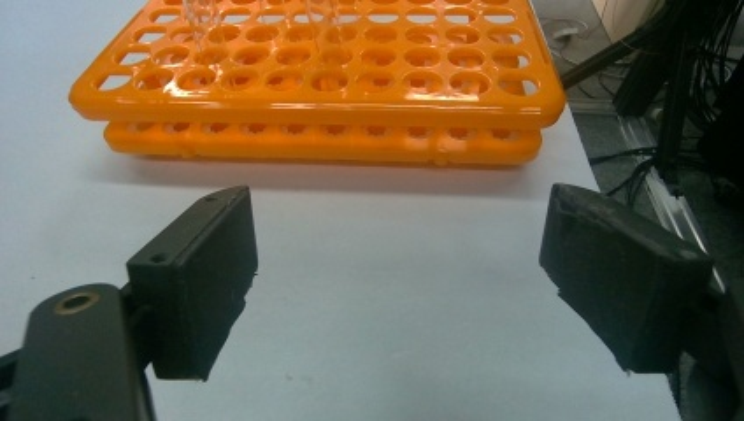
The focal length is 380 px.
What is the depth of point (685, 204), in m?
1.042
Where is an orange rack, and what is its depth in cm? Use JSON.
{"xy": [416, 83], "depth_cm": 19.0}
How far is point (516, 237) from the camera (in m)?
0.184
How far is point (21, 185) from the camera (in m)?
0.216
